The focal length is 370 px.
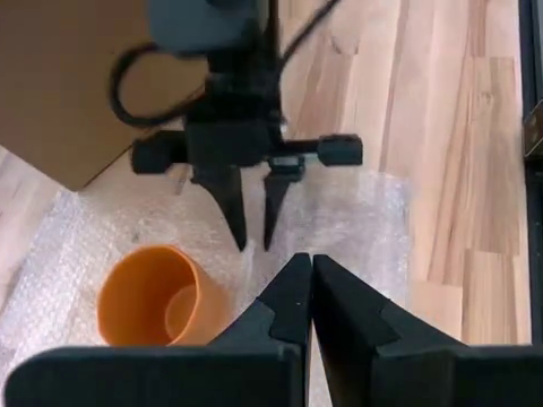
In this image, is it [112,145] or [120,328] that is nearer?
[120,328]

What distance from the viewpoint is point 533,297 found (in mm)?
314

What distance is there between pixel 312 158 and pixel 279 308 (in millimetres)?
233

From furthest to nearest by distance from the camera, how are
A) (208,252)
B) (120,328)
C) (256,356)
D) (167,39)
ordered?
(208,252) → (120,328) → (167,39) → (256,356)

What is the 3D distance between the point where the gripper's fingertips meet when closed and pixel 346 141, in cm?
18.8

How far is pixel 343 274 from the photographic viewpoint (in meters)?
0.089

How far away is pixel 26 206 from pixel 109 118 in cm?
18.1

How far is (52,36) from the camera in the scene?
339mm

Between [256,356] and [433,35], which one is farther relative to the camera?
[433,35]

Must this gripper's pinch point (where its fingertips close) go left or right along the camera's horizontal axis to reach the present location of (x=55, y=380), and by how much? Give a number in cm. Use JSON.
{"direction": "left", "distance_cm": 3.3}

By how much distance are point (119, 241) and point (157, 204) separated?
0.204 ft

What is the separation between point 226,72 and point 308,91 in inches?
9.20

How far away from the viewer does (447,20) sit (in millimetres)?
477

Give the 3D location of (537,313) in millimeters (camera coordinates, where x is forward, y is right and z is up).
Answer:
(308, 231, -96)

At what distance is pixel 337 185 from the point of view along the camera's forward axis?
40.8cm

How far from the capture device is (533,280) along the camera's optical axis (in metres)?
0.320

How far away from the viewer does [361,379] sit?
0.061 m

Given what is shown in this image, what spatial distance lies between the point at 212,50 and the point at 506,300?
0.320m

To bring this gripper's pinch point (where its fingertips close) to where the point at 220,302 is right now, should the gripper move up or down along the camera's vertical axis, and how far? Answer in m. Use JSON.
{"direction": "down", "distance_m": 0.071}

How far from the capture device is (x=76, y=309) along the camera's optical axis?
0.410 metres

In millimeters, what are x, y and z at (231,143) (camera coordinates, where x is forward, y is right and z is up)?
(261, -28, 43)

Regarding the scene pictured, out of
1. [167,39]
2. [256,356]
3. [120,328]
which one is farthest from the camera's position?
[120,328]

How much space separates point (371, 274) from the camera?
0.357m

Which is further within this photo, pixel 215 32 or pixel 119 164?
pixel 119 164

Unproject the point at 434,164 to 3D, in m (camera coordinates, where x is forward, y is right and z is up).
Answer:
(0.394, 0.178, 0.043)

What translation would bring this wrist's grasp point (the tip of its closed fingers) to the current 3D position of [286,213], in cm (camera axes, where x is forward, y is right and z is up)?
(29.7, 0.4, 0.9)

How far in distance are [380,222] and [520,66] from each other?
10.18 inches
